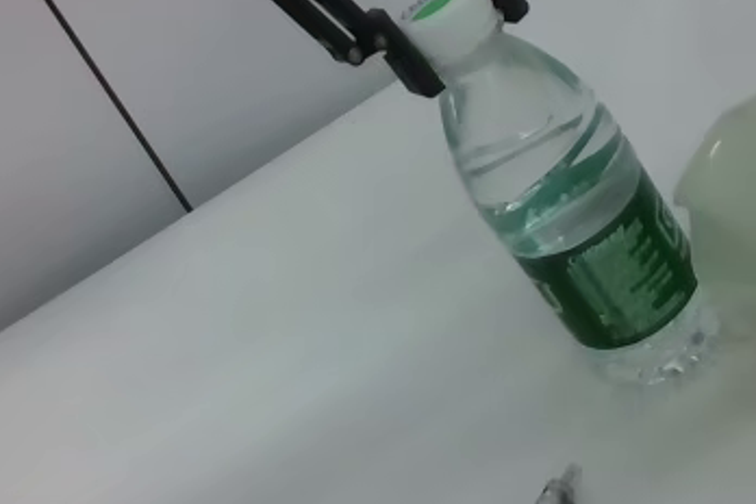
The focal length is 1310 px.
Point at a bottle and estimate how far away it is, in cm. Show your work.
Location: (548, 166)
Edges: (492, 229), (622, 135)
Apparent span = √((622 - 492)² + (229 - 135)²) = 160 px
Real span ≈ 5.7 cm
Depth = focal length × real span / apparent span = 1310 × 5.7 / 160 = 46.7 cm
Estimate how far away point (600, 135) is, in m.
0.462
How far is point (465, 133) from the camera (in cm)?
45.0
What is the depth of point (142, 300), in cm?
79.1
